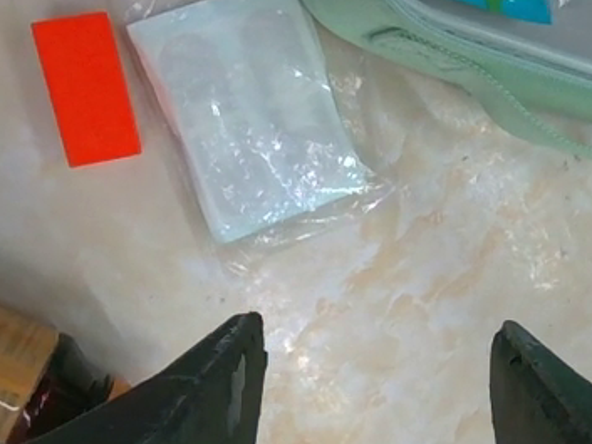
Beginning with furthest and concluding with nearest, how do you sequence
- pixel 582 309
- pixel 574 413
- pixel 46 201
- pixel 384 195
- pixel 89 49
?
pixel 582 309, pixel 384 195, pixel 46 201, pixel 89 49, pixel 574 413

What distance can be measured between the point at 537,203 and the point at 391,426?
12.3 cm

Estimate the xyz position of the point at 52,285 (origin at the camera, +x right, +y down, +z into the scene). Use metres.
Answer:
(-0.094, 0.025, 0.293)

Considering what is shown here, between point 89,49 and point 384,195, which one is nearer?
point 89,49

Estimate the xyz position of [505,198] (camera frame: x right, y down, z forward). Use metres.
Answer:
(0.095, -0.011, 0.321)

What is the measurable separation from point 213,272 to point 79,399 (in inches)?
2.81

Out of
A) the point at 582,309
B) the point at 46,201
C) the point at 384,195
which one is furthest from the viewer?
the point at 582,309

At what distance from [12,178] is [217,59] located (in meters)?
0.089

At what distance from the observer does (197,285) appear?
30.3 centimetres

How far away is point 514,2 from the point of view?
280 mm

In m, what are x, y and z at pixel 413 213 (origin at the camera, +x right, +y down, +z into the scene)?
(0.052, -0.004, 0.315)

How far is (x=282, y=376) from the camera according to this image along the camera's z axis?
31.6 cm

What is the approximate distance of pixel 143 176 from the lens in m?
0.292

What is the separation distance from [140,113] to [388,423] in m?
0.173

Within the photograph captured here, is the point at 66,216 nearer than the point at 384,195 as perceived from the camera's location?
Yes

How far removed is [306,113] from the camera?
0.290 m

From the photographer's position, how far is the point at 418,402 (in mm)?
329

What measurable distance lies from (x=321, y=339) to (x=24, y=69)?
6.24 inches

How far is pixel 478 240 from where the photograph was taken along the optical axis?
32.2 cm

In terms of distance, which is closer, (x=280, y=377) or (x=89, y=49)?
(x=89, y=49)

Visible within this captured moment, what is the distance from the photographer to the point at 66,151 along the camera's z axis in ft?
0.860

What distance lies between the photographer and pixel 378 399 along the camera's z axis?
0.325 meters

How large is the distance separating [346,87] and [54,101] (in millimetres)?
112
